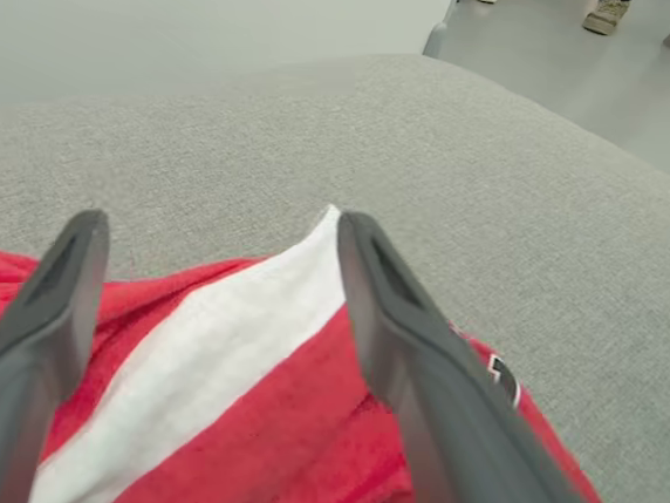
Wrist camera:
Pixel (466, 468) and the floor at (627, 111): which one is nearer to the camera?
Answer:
Pixel (466, 468)
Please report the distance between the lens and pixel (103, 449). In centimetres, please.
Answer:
12.9 centimetres
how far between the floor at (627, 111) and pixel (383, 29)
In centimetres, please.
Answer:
131.8 centimetres
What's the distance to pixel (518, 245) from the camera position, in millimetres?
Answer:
353 millimetres
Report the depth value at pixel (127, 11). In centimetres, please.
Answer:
63.4 centimetres
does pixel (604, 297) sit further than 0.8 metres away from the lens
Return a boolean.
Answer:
False
